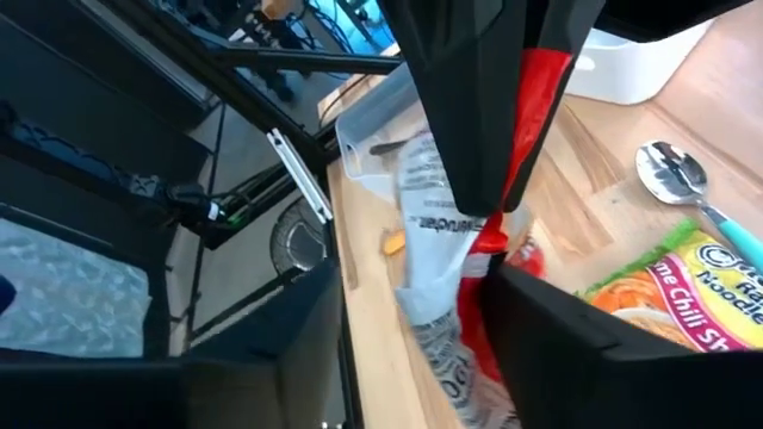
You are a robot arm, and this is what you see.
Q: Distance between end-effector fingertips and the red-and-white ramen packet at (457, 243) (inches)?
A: 0.7 in.
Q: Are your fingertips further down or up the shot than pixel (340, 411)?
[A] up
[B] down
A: A
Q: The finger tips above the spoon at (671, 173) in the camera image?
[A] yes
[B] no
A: B
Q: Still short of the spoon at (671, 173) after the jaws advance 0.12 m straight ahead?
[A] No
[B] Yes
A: B
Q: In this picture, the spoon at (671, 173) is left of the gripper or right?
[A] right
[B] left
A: A
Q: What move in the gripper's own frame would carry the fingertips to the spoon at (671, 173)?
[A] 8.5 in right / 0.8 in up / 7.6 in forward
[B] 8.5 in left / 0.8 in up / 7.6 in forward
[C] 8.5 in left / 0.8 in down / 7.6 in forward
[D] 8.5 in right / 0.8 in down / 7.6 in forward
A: D
